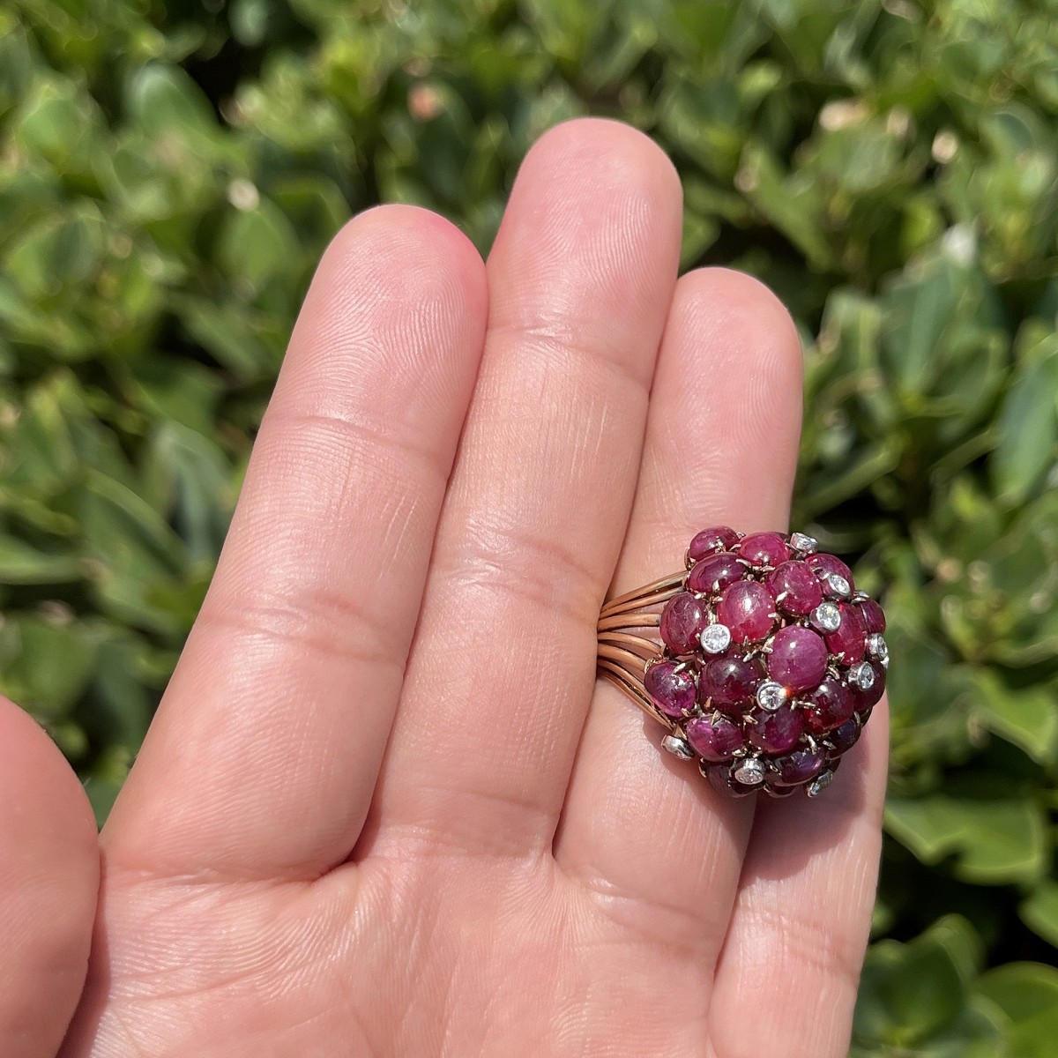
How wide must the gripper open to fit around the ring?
Around 2.7 cm.

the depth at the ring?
Around 16.8 cm.

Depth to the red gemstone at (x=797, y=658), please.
Around 16.6 cm.

